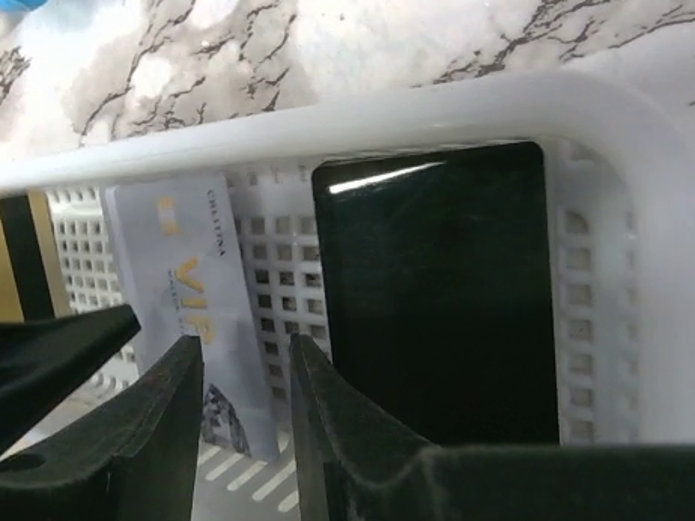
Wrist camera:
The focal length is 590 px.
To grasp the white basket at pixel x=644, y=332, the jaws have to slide right.
